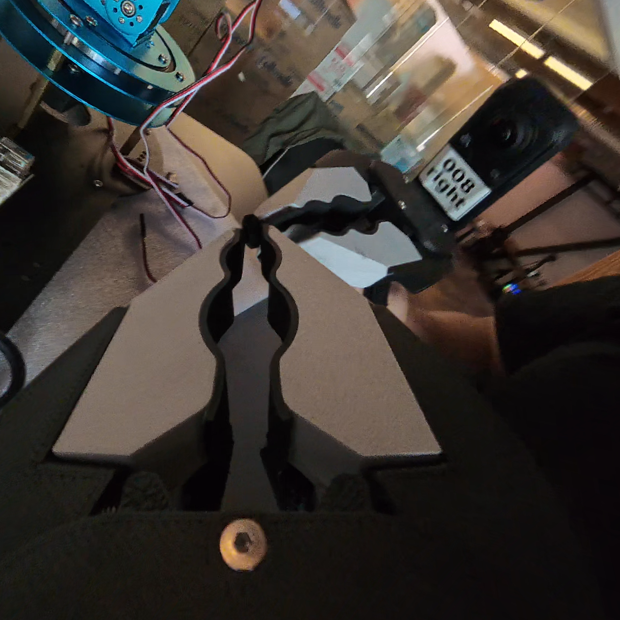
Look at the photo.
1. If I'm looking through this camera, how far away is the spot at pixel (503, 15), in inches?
142.4 inches
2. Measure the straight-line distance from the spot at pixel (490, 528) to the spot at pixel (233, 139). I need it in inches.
118.6 inches
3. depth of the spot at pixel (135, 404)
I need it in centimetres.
7.1 centimetres
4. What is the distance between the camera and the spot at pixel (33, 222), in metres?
0.178 metres
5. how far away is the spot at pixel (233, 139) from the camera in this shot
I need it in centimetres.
272.3 centimetres
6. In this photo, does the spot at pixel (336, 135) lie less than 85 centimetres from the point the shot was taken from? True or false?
False
